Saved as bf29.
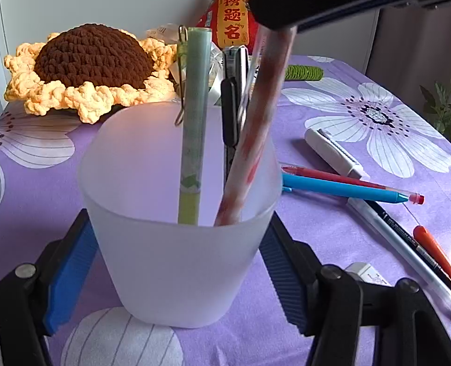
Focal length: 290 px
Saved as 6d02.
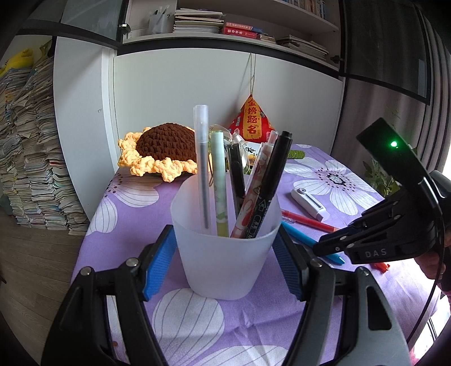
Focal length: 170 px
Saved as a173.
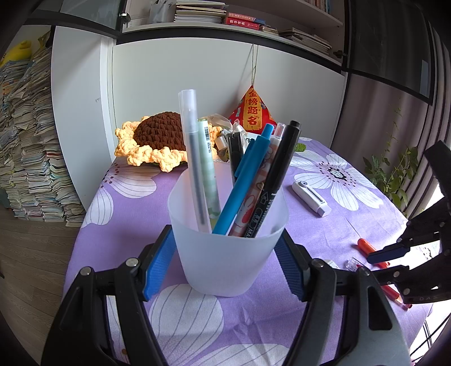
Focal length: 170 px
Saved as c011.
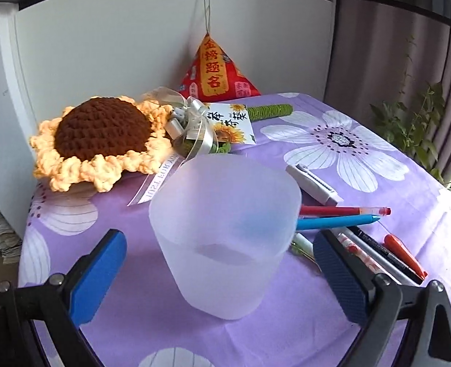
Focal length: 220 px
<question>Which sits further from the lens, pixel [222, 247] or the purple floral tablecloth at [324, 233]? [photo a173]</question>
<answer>the purple floral tablecloth at [324, 233]</answer>
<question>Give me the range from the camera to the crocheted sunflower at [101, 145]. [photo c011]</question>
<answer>around 214 mm</answer>
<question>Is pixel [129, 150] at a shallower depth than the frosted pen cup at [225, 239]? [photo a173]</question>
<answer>no</answer>
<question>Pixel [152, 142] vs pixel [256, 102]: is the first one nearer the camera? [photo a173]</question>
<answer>yes</answer>
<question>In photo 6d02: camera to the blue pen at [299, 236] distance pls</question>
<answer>around 199 mm</answer>
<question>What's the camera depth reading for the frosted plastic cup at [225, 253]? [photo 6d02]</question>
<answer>around 88 mm</answer>
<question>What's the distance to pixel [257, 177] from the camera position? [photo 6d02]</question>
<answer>around 113 mm</answer>
